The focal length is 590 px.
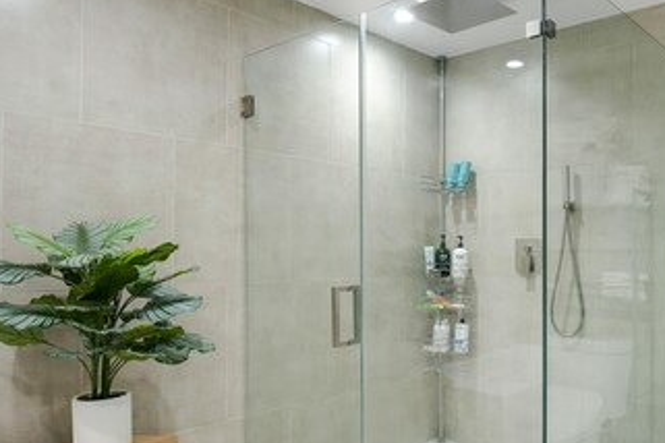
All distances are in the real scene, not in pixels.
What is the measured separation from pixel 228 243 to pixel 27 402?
951mm

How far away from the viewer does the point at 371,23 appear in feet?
7.71

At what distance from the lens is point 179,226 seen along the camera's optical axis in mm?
2479

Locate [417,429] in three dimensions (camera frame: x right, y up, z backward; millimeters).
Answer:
(367, -880, -2422)

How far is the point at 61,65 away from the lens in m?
2.22

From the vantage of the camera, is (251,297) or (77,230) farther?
(251,297)

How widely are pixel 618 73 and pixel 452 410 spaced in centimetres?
148

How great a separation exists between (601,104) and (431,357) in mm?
1181

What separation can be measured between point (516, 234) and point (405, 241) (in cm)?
50

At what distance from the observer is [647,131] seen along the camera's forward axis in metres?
2.33

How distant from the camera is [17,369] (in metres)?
2.05

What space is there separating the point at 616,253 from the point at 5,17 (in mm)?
2286

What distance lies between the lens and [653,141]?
237cm

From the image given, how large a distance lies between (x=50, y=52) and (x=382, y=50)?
118 centimetres

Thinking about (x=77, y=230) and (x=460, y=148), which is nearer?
(x=77, y=230)

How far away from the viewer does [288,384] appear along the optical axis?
102 inches

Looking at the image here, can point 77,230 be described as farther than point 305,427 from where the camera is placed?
No

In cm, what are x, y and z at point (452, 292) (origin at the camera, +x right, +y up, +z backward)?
(50, -29, -234)

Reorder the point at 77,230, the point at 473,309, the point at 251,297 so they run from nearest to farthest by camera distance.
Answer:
the point at 77,230
the point at 473,309
the point at 251,297

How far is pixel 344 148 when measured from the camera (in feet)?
8.05

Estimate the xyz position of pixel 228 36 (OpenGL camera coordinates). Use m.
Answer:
(-0.43, 0.80, -2.68)

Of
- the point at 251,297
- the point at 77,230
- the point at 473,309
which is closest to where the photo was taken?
the point at 77,230

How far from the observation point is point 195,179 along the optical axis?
8.35ft
